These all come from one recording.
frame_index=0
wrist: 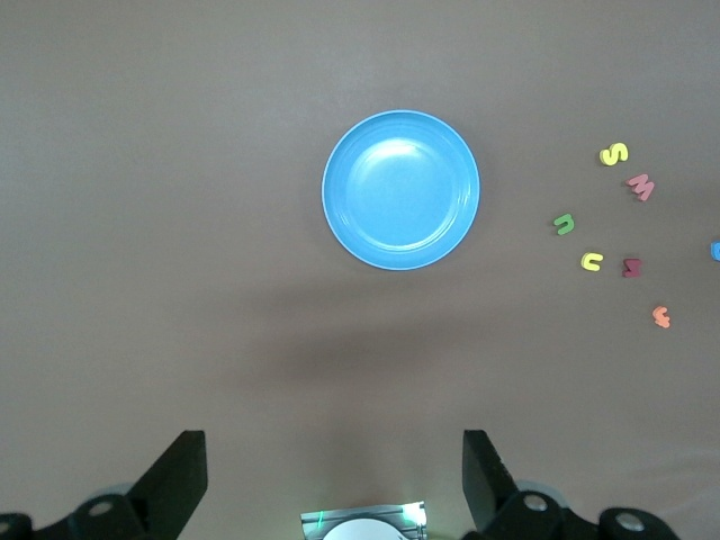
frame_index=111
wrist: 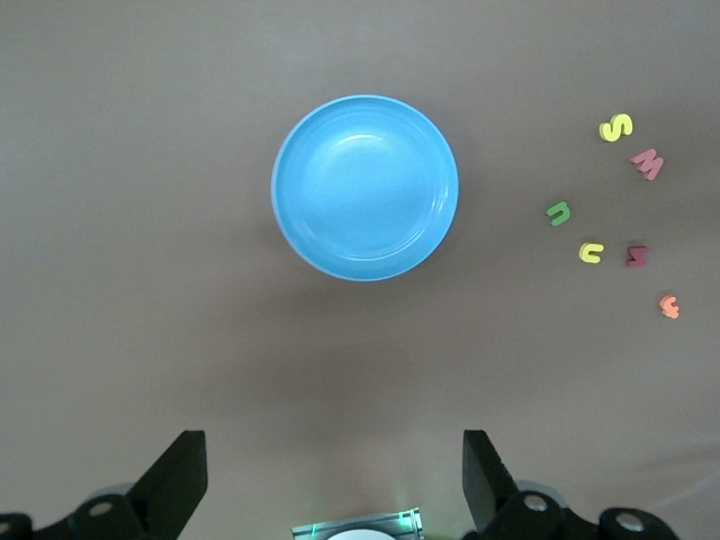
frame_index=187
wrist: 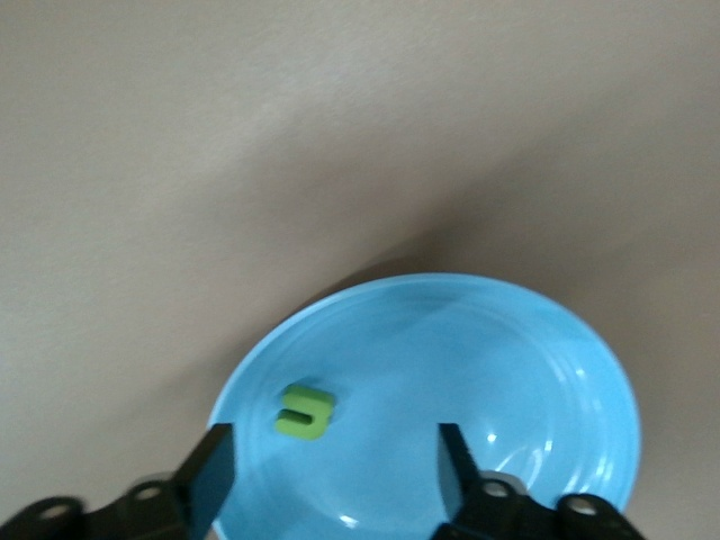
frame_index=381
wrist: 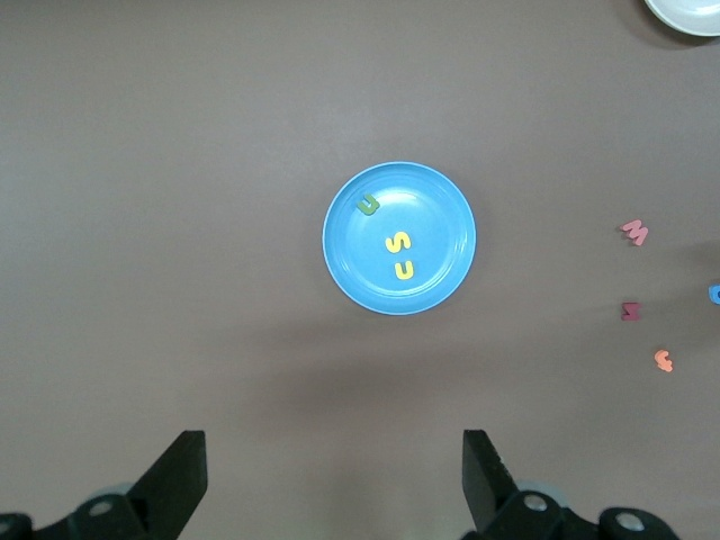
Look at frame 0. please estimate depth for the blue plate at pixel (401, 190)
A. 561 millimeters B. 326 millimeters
A
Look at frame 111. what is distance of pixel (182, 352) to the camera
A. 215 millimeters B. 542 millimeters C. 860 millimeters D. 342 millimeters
B
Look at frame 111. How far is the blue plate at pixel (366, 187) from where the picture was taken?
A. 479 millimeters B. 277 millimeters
A
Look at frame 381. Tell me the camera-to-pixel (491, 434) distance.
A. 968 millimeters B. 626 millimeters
B
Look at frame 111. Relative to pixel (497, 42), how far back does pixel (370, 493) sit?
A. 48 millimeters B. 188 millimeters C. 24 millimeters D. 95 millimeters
B
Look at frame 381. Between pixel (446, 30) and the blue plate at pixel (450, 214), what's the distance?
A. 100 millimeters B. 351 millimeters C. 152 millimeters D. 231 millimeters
D
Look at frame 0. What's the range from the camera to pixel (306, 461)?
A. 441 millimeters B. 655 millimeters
B
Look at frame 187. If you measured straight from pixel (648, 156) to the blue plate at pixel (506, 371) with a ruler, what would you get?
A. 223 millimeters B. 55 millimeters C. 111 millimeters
C
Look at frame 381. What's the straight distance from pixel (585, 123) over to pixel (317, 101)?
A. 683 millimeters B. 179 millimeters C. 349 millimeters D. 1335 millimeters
C
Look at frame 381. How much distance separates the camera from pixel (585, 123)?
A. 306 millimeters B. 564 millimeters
B
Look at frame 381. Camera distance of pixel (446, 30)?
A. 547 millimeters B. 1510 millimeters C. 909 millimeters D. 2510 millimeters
A
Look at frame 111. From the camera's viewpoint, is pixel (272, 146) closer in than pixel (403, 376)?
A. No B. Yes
B
